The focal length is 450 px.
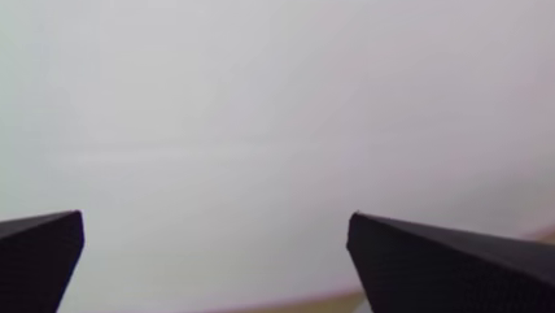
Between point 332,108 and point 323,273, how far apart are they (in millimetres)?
259

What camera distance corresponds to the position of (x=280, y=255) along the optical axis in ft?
1.935

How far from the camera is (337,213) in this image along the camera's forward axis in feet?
1.920

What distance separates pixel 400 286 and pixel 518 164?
70.1 centimetres

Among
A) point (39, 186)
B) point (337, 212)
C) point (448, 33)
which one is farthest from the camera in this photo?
point (337, 212)

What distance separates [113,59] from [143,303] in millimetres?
337

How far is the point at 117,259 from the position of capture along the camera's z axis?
1.683 feet

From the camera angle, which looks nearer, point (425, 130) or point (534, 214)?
point (425, 130)

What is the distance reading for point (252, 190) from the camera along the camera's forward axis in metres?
0.522

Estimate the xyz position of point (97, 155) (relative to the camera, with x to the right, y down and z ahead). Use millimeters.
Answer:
(-184, 1, 439)

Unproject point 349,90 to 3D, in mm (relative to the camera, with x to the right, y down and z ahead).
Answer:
(81, -73, 497)

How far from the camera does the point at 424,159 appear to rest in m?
0.590

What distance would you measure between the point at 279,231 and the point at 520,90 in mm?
408

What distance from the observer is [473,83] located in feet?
1.825

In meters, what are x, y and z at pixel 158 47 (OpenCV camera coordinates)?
(-0.111, -0.103, 0.405)

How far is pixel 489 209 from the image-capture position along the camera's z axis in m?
0.704

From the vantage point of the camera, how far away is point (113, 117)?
16.72 inches

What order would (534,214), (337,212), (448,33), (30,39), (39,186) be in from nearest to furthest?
(30,39), (39,186), (448,33), (337,212), (534,214)

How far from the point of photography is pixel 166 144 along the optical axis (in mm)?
458

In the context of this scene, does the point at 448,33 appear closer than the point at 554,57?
Yes

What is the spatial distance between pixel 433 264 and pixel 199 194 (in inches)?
17.39

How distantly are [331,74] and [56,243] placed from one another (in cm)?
42.2

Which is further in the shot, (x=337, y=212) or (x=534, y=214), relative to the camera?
(x=534, y=214)
